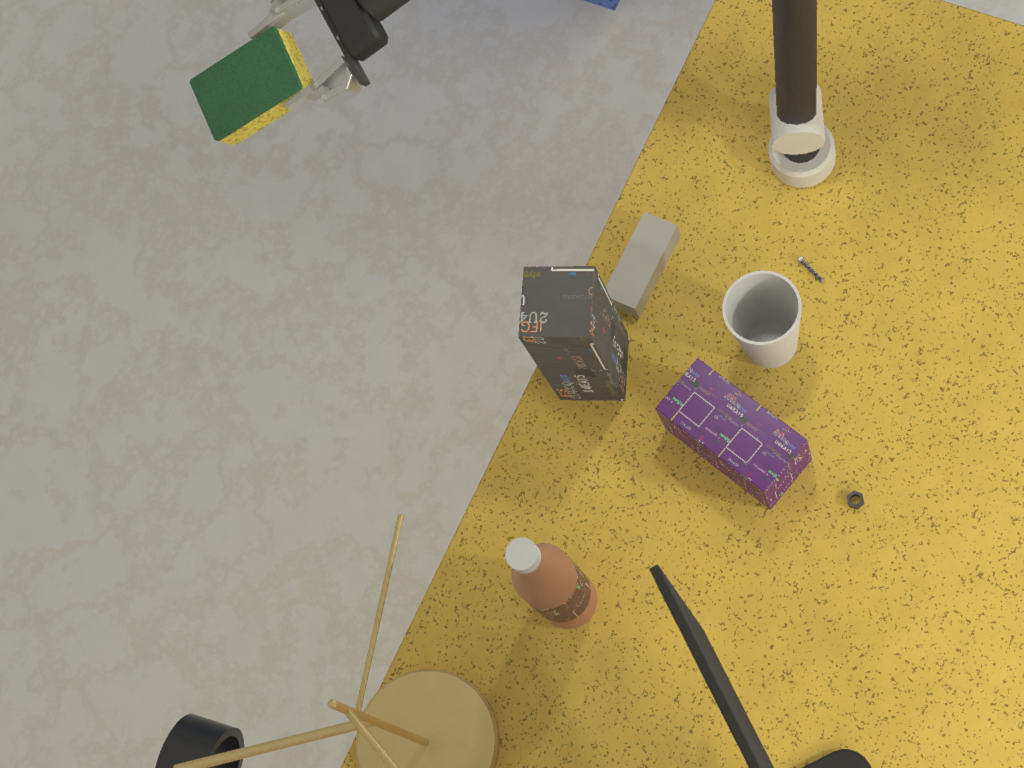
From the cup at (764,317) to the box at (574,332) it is 27 cm.
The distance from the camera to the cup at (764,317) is 186 cm.
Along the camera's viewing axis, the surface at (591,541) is 184 cm out.
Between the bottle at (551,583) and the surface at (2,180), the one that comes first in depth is the bottle at (551,583).
